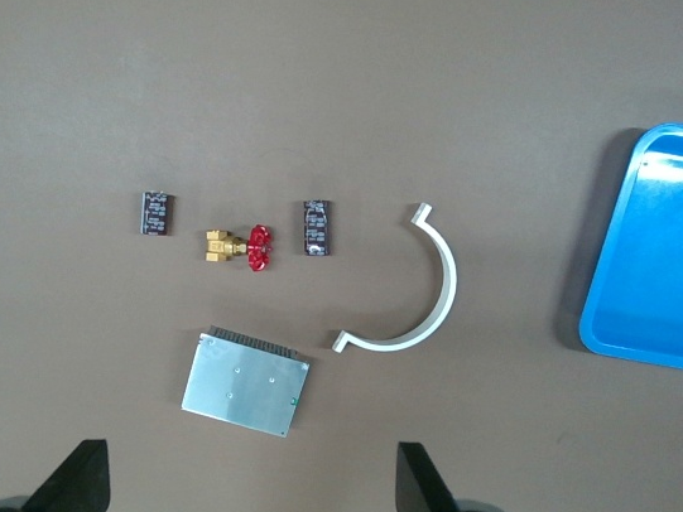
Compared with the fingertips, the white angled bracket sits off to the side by 18 centimetres to the right.
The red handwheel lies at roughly 53 centimetres from the camera.
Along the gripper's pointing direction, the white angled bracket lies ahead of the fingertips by 41 centimetres.
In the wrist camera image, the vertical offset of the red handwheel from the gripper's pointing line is 8 centimetres up.
